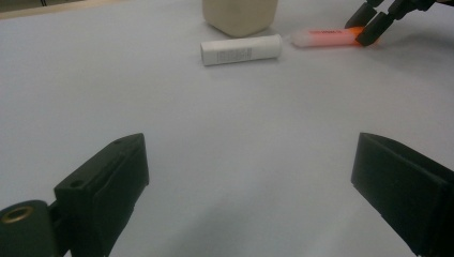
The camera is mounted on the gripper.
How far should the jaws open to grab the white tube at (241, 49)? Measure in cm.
2.3 cm or so.
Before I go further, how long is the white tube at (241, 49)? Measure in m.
0.089 m or so.
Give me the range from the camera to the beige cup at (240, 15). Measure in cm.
It's about 27.3 cm away.
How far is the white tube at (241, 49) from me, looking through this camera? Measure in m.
Approximately 0.248 m.
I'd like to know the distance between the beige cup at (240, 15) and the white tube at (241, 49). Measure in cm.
5.5 cm or so.
